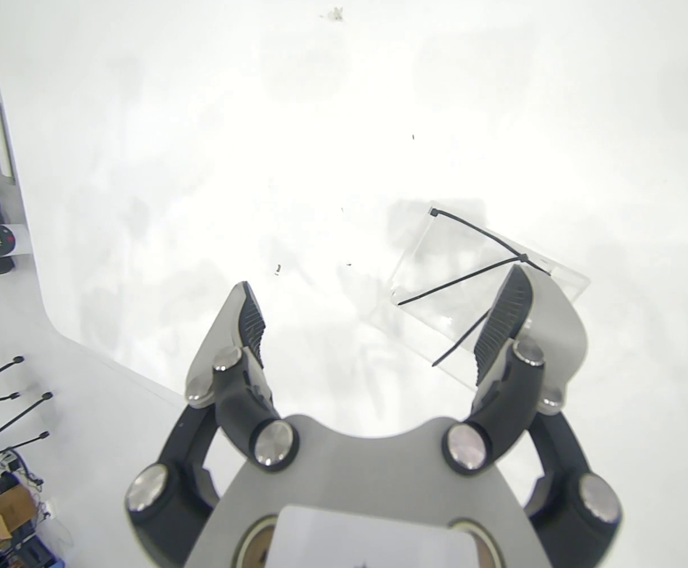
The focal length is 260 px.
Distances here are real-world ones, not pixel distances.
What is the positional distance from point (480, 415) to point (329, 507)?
0.128 ft

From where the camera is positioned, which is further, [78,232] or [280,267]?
[78,232]

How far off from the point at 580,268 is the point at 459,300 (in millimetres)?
77

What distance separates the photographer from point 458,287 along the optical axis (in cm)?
18.0

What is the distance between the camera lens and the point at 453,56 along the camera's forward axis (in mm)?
143

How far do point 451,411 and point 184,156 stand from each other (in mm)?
345

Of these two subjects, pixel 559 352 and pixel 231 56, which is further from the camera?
pixel 231 56

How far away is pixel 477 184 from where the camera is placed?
156 mm

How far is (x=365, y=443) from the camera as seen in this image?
0.192 ft

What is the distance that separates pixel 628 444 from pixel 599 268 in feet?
0.407

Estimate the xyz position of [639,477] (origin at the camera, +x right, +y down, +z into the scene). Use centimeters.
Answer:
(20.3, 13.3, 16.0)

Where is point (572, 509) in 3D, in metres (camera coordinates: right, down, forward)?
(0.051, 0.050, 0.055)

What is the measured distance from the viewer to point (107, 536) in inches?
113.72

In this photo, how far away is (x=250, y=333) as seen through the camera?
0.104m

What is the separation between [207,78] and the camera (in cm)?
22.9

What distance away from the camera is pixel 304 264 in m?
0.235

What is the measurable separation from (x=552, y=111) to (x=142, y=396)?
2.445 metres

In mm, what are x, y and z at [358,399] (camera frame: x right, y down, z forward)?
(16, 109, 249)

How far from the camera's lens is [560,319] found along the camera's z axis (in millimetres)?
71

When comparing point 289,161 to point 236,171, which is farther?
point 236,171

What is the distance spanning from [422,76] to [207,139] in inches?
7.96

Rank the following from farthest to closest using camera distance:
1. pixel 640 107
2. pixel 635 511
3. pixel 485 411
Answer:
pixel 635 511 → pixel 640 107 → pixel 485 411

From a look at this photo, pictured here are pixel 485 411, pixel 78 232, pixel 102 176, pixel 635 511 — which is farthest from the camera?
pixel 78 232
